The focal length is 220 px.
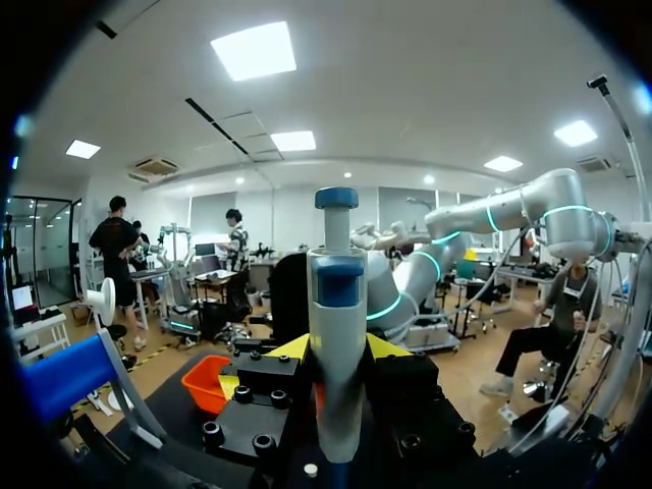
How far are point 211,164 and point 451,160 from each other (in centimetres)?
444.8

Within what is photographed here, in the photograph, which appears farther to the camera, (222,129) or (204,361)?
(222,129)

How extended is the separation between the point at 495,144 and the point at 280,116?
3036mm

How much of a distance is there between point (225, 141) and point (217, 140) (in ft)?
0.428

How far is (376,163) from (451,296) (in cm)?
292.5

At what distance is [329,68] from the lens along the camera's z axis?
52.56 inches

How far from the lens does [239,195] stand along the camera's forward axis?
5.190m

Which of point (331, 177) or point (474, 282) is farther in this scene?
point (331, 177)

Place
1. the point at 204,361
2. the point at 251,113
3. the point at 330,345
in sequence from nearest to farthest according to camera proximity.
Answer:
the point at 330,345 < the point at 204,361 < the point at 251,113

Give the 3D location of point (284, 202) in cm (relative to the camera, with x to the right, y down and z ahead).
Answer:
(-126.7, -130.3, 514.2)

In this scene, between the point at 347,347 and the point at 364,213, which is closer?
the point at 347,347

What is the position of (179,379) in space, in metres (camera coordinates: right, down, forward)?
(-0.461, 0.368, 0.434)

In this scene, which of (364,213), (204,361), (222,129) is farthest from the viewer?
(364,213)

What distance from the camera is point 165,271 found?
8.029 feet

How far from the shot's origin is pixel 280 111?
2.011 m

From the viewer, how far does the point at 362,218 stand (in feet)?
17.040

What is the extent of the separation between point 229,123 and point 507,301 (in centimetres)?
546.3

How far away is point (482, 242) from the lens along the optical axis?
4744 millimetres

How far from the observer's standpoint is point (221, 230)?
17.228 feet

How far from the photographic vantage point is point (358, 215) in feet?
17.003

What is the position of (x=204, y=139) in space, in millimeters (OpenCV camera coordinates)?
(-1844, -1624, 2295)

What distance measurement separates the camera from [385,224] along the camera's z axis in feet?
17.248

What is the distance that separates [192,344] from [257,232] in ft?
12.116
